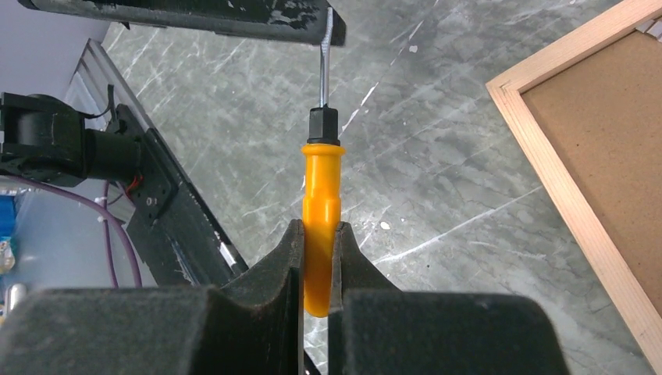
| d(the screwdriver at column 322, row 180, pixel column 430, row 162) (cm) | 14.0 |
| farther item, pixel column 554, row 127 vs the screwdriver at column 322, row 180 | pixel column 554, row 127 |
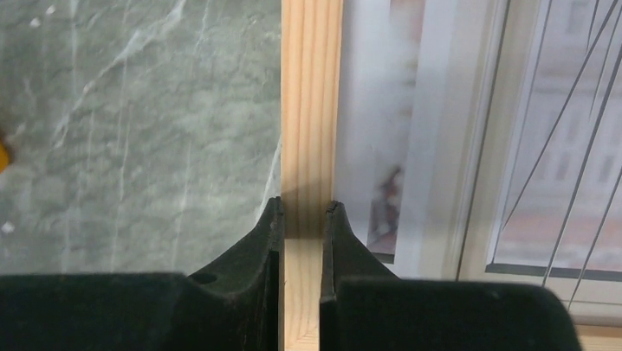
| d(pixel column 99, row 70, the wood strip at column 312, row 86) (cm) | 11.7 |
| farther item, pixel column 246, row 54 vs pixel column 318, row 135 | pixel column 246, row 54 |
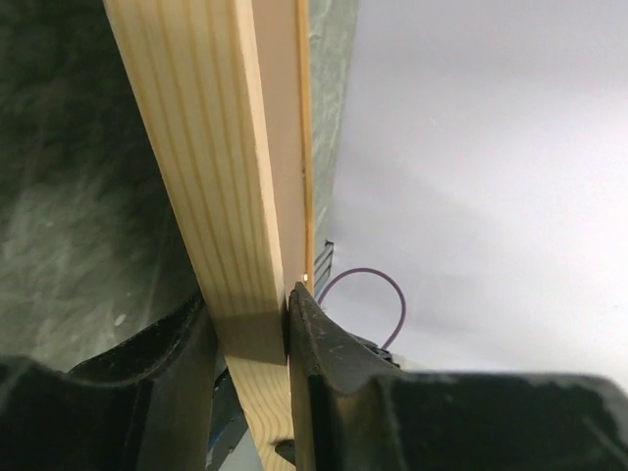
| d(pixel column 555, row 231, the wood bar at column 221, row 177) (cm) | 71.1 |
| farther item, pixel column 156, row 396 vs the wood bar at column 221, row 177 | wood bar at column 221, row 177 |
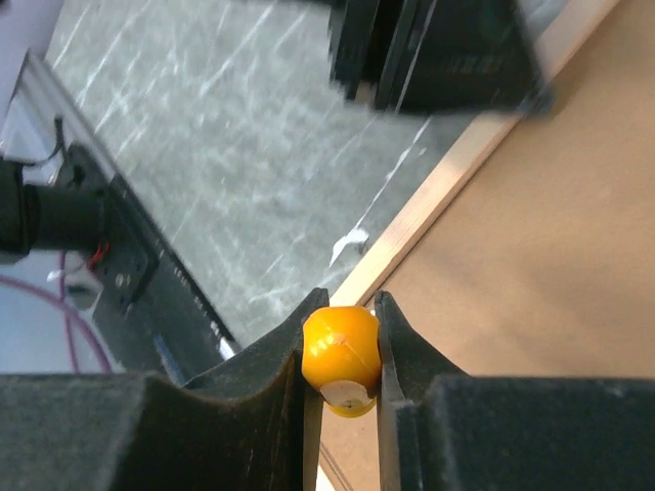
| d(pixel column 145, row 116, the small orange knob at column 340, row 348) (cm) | 40.7 |
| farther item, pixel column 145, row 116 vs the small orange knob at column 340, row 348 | pixel column 145, row 116 |
